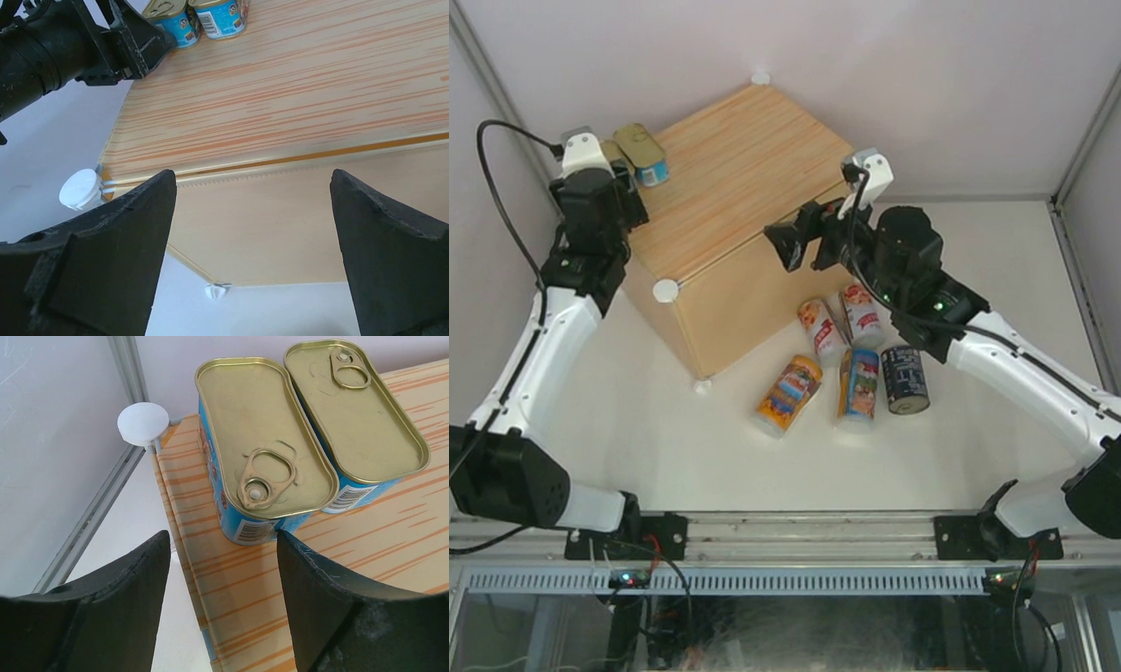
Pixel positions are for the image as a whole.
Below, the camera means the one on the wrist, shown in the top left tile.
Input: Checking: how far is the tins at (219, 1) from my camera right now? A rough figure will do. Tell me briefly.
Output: Somewhere near 34 centimetres.
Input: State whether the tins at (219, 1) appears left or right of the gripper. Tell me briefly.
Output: Confirmed: left.
